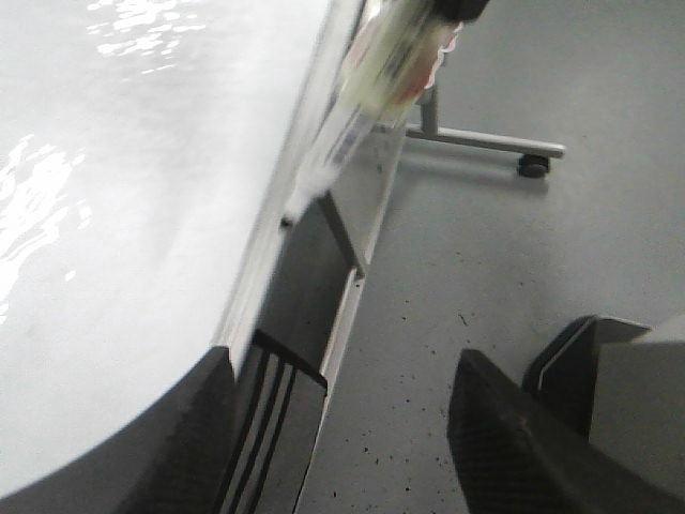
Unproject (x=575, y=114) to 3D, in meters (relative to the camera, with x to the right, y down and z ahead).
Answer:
(0.540, -0.283, 1.238)

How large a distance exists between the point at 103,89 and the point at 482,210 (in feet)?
3.350

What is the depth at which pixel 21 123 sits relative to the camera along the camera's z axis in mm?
226

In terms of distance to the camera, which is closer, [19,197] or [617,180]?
[19,197]

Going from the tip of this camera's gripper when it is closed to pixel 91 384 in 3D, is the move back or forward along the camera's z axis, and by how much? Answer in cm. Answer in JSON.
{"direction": "forward", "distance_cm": 11.8}

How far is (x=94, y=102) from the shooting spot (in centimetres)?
24.7

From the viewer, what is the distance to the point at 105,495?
62mm

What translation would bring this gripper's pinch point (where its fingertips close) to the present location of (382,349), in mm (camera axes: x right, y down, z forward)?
(81, 201, 969)

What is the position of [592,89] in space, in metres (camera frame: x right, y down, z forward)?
(0.588, -0.345, 1.256)

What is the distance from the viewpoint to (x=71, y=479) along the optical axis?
0.217 ft

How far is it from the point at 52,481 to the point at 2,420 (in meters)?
0.182

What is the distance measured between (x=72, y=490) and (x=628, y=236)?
1222 millimetres

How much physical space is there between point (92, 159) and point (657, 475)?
0.680 m

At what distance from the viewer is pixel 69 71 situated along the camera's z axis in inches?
9.47

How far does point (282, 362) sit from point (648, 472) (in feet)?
1.584

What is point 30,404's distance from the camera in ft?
0.718

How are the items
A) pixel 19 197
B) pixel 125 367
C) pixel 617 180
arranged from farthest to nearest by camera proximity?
pixel 617 180
pixel 125 367
pixel 19 197

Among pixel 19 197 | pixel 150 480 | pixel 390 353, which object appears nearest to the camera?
pixel 150 480

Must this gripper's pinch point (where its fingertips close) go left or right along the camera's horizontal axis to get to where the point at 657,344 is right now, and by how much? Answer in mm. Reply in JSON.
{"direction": "right", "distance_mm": 408}

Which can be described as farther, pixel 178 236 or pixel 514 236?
pixel 514 236

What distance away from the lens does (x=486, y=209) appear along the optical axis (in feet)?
3.869

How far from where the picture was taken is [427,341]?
1081 mm

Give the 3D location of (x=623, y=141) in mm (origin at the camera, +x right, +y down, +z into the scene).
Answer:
(629, -211, 1196)

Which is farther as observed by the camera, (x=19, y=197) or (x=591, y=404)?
(x=591, y=404)

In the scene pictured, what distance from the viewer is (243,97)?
0.298 m

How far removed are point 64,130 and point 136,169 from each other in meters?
0.034

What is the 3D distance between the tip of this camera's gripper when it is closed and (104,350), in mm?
164
